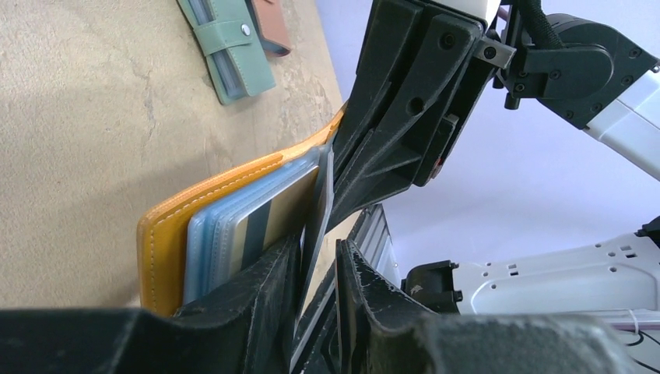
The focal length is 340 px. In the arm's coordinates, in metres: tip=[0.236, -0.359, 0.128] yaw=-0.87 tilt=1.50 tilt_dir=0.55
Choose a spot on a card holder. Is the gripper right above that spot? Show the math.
Card holder: at (219, 19)
Spot straight below the gripper: (133, 278)
Error right in the image ≈ -0.023 m (as if seen from straight overhead; perspective puts the point's pixel right of the landing spot)
Error up in the image ≈ 0.197 m
Image right, in the arm's axes = (cos(yaw), sin(yaw)) = (cos(-0.87), sin(-0.87)) = (0.645, -0.764)
Image up, in the arm's axes = (-sin(yaw), cos(yaw)) = (0.764, 0.645)
Move = error right × image right + error up × image up = -0.023 × (0.645, -0.764) + 0.197 × (0.764, 0.645) = (0.136, 0.145) m
New position = tip + move = (0.236, -0.359) + (0.136, 0.145) = (0.372, -0.214) m
Distance to move = √(0.136² + 0.145²) = 0.199 m
Lined up (within 0.02 m)? 0.199 ≥ 0.02, so no
